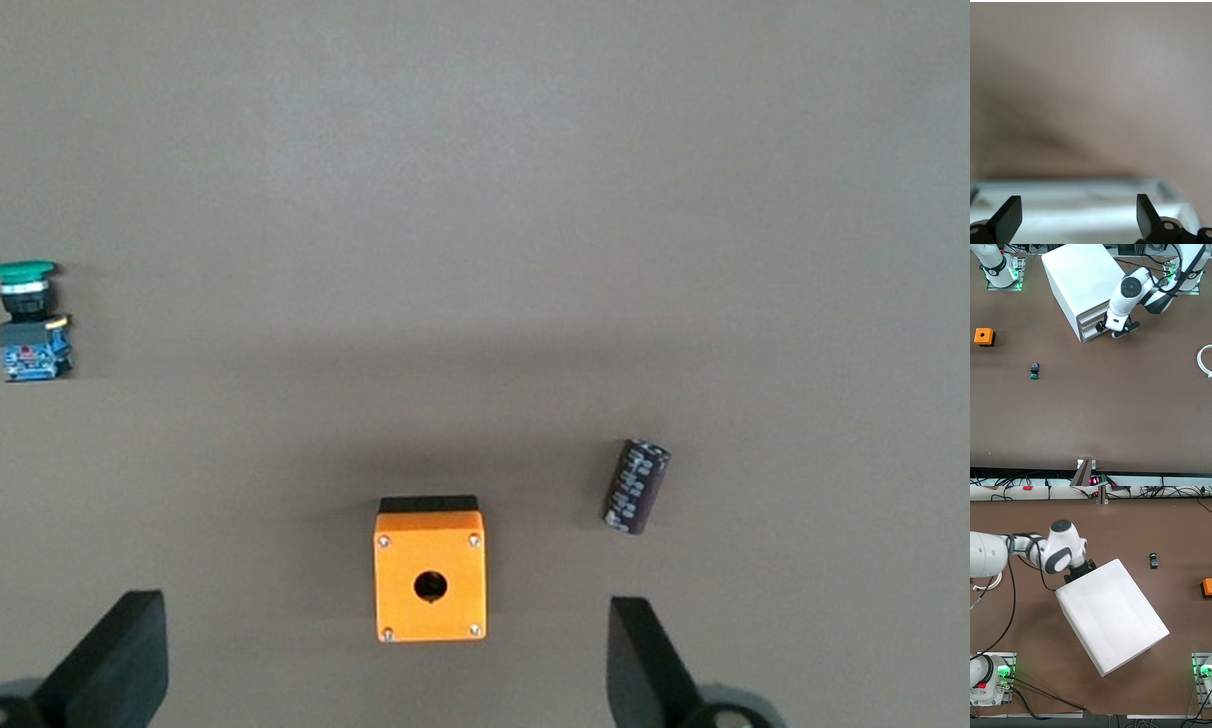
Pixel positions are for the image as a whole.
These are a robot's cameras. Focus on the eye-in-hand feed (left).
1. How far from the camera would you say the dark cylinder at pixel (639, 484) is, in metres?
approximately 0.537 m
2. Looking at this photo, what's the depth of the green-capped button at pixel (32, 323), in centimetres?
approximately 47.8 cm
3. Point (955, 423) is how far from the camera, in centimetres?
approximately 57.2 cm
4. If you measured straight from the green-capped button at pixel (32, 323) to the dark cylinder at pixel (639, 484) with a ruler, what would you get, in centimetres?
approximately 42.4 cm
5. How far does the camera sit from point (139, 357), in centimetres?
approximately 51.5 cm
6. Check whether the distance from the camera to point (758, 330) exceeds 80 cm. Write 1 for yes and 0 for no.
0
